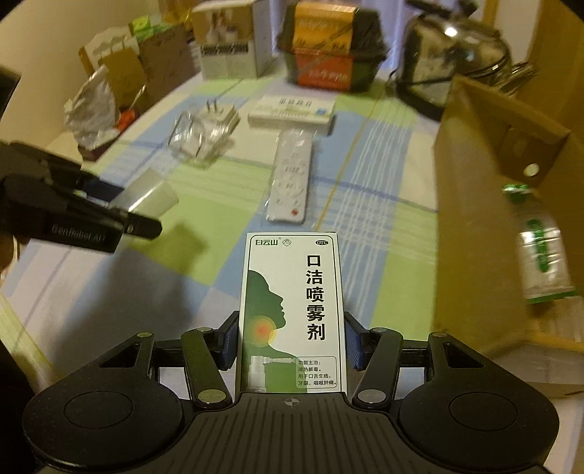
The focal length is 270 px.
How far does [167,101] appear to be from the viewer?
1.535 ft

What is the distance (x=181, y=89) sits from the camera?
49.4 centimetres

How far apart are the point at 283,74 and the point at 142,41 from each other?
2.609 ft

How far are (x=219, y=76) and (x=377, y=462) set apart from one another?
650 millimetres

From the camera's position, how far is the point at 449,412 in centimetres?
4.7

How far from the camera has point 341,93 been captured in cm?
44.8

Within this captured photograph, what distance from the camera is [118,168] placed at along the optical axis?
35.8cm

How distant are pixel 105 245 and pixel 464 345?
0.599 ft

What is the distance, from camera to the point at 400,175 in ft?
1.058

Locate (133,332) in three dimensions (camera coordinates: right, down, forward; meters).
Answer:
(-0.149, 0.075, 0.219)

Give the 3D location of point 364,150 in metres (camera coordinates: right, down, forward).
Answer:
(0.099, -0.141, 0.349)

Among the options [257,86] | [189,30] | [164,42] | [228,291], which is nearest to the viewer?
[228,291]

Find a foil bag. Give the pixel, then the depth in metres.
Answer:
(95, 109), 0.806 metres

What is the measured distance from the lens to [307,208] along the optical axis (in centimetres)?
29.5

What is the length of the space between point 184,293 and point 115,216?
0.376 feet

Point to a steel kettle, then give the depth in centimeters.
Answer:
(456, 55), 29.6 centimeters

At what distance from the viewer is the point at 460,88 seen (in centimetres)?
22.3

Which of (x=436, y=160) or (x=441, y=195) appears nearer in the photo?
(x=441, y=195)

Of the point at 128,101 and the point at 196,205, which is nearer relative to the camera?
the point at 196,205
